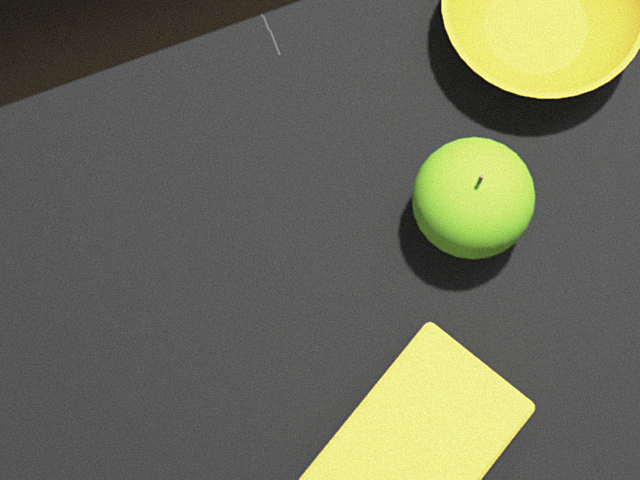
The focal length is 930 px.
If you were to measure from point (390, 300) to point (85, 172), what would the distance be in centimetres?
19.4

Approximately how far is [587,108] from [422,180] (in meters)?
0.124

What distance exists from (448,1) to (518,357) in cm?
20.4

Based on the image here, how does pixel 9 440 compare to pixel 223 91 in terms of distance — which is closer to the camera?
pixel 9 440

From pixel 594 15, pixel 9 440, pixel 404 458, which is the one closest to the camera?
pixel 404 458

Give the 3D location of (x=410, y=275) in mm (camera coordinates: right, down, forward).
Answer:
(51, 20, 523)

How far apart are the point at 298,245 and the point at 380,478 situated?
0.455 ft

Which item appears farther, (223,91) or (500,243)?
(223,91)

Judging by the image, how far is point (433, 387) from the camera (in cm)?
48.2

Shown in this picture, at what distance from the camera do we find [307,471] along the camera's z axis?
476 millimetres

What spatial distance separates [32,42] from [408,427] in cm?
64.1

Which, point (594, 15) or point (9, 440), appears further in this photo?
point (594, 15)

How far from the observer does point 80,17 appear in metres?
0.926

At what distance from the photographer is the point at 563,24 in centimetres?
55.1

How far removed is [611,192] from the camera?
0.529m

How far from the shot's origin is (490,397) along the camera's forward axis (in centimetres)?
47.9

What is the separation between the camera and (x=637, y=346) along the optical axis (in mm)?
508

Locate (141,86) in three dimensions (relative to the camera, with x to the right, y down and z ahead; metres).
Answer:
(-0.107, -0.092, 0.559)

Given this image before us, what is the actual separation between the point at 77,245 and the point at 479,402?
9.59 inches

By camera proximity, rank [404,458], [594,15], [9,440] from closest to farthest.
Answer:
[404,458] → [9,440] → [594,15]

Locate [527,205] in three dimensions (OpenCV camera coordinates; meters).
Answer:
(0.107, -0.018, 0.481)

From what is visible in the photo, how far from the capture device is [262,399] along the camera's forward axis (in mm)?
510

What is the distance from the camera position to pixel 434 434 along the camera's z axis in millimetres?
476
